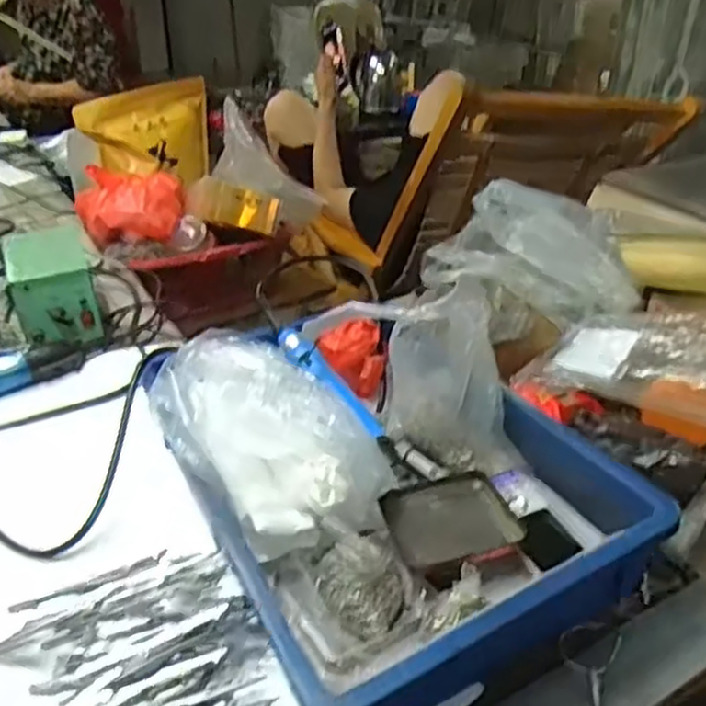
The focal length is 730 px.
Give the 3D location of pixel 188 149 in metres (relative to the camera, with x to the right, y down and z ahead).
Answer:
(-0.299, -0.371, 1.329)

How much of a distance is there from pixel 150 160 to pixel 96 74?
1402 millimetres

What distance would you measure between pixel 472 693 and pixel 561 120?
4.028 feet

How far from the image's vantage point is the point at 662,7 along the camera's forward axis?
5.105 ft

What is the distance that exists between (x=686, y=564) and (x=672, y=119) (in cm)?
104.3

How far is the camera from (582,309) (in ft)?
2.95

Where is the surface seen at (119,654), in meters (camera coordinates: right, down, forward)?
(-0.160, 0.207, 0.499)

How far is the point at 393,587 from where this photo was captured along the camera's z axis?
528 mm

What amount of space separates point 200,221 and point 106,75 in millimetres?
1649

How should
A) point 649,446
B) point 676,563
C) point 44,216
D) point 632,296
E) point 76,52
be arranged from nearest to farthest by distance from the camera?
point 676,563 → point 649,446 → point 632,296 → point 44,216 → point 76,52

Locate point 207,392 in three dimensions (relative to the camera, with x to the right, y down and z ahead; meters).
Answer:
(-0.118, 0.032, 0.591)

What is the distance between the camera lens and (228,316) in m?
1.35

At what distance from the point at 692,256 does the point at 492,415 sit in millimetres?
343

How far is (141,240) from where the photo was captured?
3.669 feet

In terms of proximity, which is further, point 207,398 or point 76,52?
point 76,52

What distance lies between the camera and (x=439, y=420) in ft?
2.20

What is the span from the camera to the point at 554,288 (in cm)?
94.2

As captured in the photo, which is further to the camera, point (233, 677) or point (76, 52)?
point (76, 52)

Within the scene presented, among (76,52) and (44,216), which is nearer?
(44,216)

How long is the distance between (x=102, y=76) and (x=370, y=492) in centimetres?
232.9

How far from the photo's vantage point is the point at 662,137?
1422 millimetres

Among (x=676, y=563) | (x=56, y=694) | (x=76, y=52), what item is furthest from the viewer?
(x=76, y=52)

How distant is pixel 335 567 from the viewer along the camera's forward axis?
54.9 cm
